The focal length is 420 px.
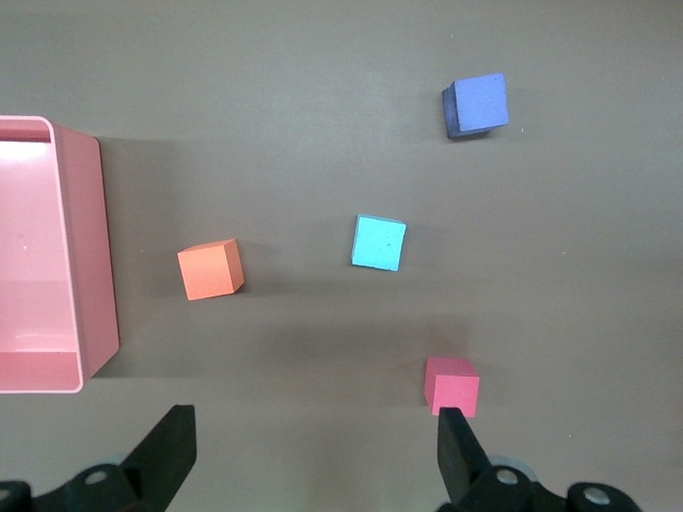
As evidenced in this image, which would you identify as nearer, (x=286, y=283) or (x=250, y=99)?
(x=250, y=99)

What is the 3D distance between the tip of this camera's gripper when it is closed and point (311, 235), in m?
0.416

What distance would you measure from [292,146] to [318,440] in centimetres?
43.1

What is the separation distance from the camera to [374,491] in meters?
0.641

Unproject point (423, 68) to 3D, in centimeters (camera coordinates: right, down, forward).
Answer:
(10.0, -24.6, 52.8)

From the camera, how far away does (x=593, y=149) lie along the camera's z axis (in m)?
0.547

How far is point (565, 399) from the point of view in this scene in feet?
2.017

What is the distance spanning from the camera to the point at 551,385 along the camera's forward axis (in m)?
0.611

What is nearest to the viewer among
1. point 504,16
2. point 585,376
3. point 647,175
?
point 504,16

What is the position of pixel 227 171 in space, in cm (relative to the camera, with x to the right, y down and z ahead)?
(-15.6, -11.9, 55.1)

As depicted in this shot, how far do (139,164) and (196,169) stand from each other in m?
0.077

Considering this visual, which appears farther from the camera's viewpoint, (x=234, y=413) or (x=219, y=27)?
(x=234, y=413)

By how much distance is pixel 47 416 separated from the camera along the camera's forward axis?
0.615 m

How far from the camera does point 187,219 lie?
0.562 m

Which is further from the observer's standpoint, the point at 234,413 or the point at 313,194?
the point at 234,413

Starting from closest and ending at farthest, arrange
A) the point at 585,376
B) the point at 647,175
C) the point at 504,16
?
1. the point at 504,16
2. the point at 647,175
3. the point at 585,376

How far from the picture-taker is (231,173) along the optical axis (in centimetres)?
55.1

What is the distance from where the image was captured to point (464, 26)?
519mm

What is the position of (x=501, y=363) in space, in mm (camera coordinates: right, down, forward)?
(229, 150, 604)

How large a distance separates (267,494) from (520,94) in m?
0.687

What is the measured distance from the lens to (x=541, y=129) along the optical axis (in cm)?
54.3

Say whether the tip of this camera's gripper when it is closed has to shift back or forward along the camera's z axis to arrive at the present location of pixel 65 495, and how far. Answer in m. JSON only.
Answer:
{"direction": "back", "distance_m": 0.065}

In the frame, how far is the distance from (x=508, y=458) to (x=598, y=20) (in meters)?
0.622

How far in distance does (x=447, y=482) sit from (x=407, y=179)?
1.507 feet

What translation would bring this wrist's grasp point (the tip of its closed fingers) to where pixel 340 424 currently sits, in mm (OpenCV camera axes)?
(4, 183, 456)

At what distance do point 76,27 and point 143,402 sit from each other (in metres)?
0.516

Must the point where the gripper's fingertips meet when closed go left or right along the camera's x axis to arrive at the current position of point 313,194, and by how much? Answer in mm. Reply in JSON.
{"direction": "left", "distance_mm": 32}
